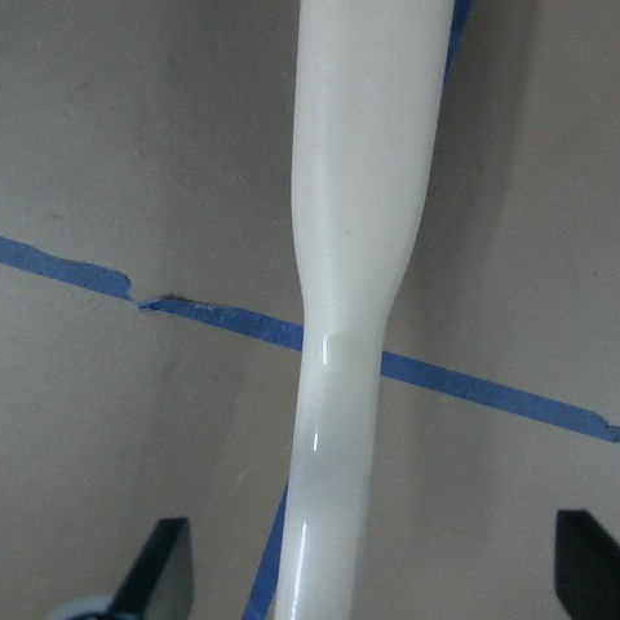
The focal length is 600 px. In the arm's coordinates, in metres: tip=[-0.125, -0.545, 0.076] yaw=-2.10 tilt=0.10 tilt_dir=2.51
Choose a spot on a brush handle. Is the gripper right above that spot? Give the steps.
Brush handle: at (371, 54)
Going straight down, the gripper lands at: (367, 509)
Offset right in the image ≈ 0.002 m
Offset up in the image ≈ 0.123 m
Image right, in the arm's axes = (cos(yaw), sin(yaw)) = (cos(-2.10), sin(-2.10)) = (-0.505, -0.863)
Image up, in the arm's axes = (-sin(yaw), cos(yaw)) = (0.863, -0.505)
Move = offset right · image right + offset up · image up = 0.002 · (-0.505, -0.863) + 0.123 · (0.863, -0.505) = (0.105, -0.064) m
New position = tip + move = (-0.125, -0.545) + (0.105, -0.064) = (-0.020, -0.609) m
Length of the move = √(0.105² + (-0.064)²) = 0.123 m
Lined up (within 0.02 m)? 0.123 ≥ 0.02, so no
